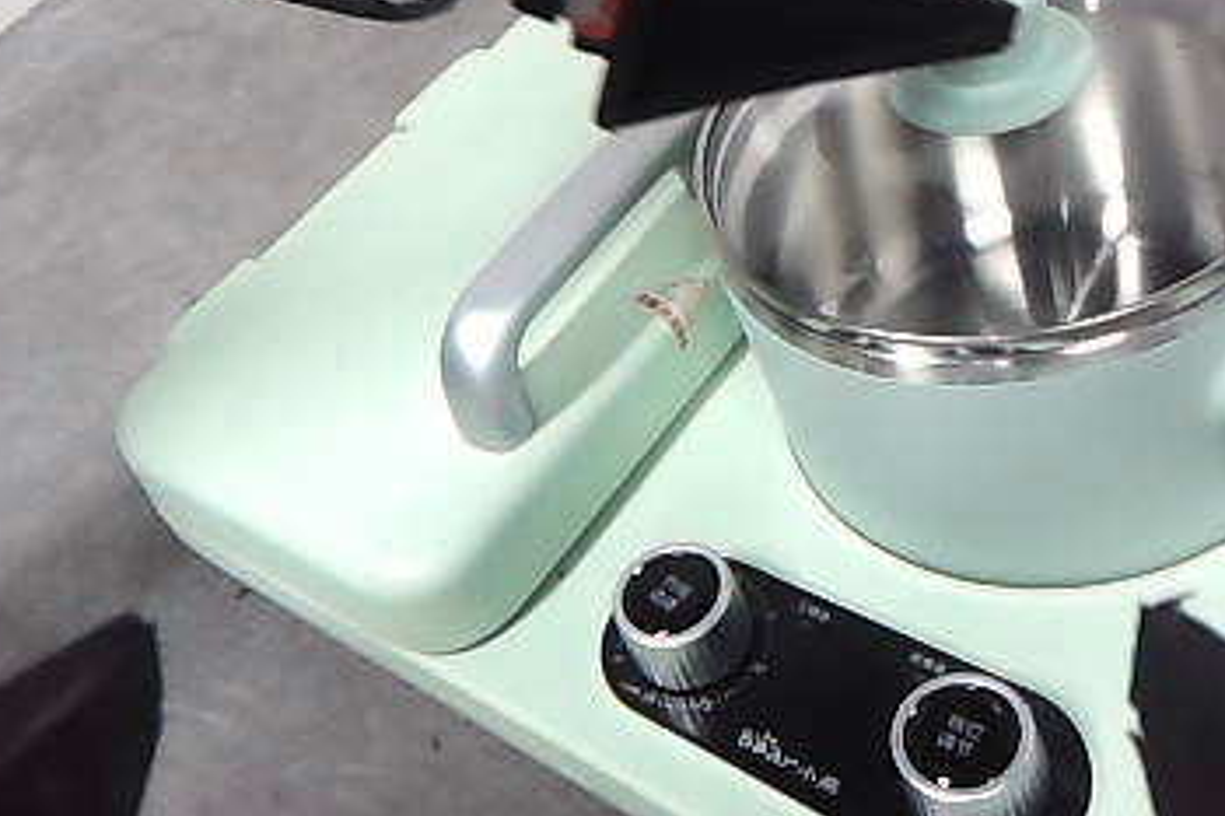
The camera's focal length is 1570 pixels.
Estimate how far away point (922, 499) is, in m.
0.388
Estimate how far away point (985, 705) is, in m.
0.356
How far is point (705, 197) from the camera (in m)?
0.402
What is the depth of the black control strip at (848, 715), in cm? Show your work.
True size ≈ 4.8 cm
Opposite edges: (805, 802), (891, 630)
Size in pixels = √((891 - 805)² + (802 - 630)²) = 192 px
Depth = focal length · true size / size in pixels = 1570 · 4.8 / 192 = 39.2 cm
